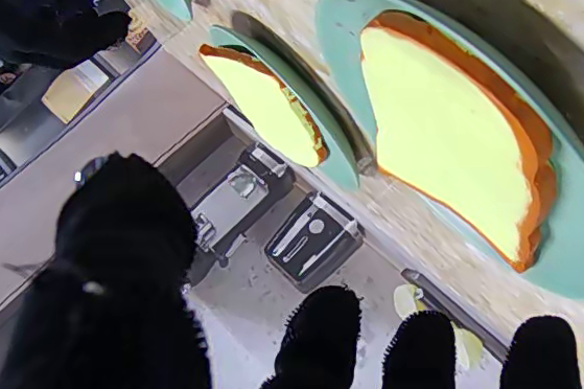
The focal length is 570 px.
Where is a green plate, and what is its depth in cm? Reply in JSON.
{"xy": [578, 270], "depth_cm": 25.9}
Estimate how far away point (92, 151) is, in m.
0.904
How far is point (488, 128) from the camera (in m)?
0.216
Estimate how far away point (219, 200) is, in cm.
79.5
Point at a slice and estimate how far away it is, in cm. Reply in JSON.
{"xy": [462, 134], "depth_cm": 23.6}
